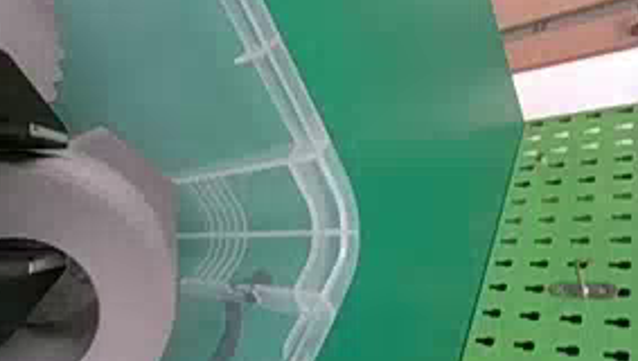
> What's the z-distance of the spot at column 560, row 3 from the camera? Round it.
177cm
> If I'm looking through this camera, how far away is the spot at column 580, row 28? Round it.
153cm
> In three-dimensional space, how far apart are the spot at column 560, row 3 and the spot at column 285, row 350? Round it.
190cm
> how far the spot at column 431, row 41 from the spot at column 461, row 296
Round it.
36cm
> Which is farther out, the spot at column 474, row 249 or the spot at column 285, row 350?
the spot at column 474, row 249
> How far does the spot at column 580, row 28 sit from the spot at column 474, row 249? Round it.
108cm
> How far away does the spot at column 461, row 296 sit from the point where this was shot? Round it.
71cm
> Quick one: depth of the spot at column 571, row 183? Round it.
88cm
